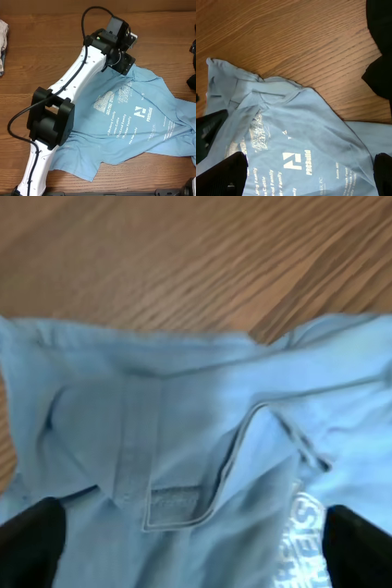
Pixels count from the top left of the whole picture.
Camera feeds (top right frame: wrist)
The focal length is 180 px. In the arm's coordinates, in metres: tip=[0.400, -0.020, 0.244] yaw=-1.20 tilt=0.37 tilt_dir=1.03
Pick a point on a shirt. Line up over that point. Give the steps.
Shirt: pixel (311, 146)
Where the gripper would land: (341, 97)
Gap right in the picture ≈ -0.058 m
Gap up in the picture ≈ -0.105 m
Picture right, in the arm's axes = (cos(yaw), sin(yaw)) = (cos(-1.20), sin(-1.20)) = (0.362, -0.932)
Picture up, in the arm's axes = (-sin(yaw), cos(yaw)) = (0.932, 0.362)
Move = gap right * picture right + gap up * picture up = -0.058 * (0.362, -0.932) + (-0.105) * (0.932, 0.362) = (-0.119, 0.016) m
Goal = tip + move = (0.400, -0.020) + (-0.119, 0.016) = (0.281, -0.004) m
Length of the move = sqrt((-0.119)^2 + 0.016^2) = 0.120 m
Lined up before the move (within 0.02 m)? 0.120 >= 0.02, so no
